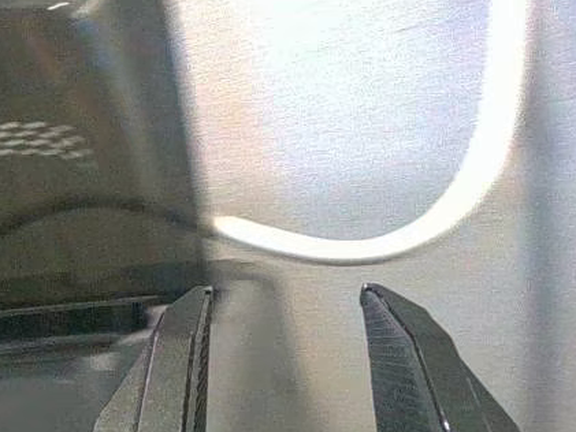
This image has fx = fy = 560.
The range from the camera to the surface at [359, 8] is 18.2 in.
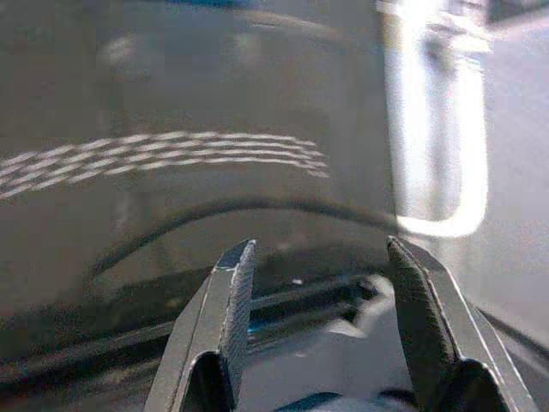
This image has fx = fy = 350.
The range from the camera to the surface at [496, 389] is 2.4 in.
